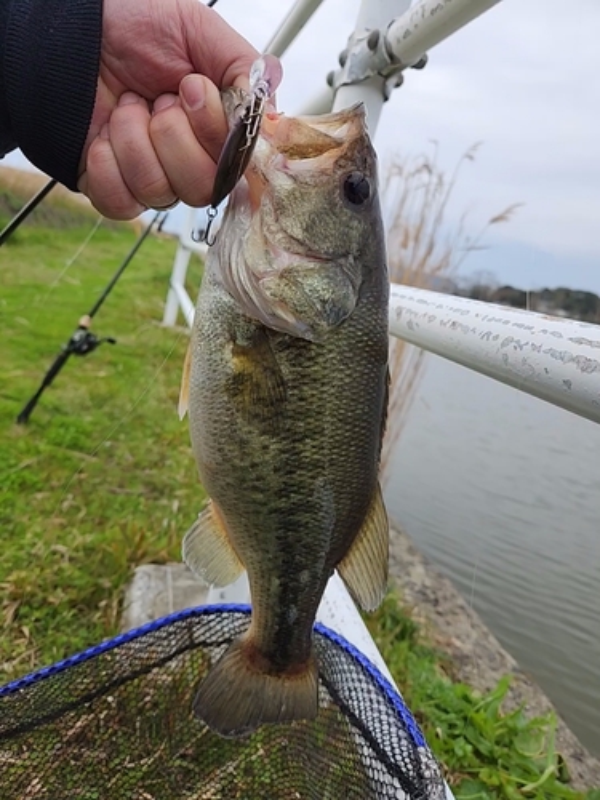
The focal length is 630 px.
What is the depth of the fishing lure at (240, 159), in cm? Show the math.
Opposite edges: (272, 55), (200, 243)
True span ≈ 8.7 cm
Apparent span = sqrt((272 - 200)^2 + (243 - 55)^2) = 201 px
Distance = focal length * true span / apparent span = 630 * 8.7 / 201 = 27.3 cm
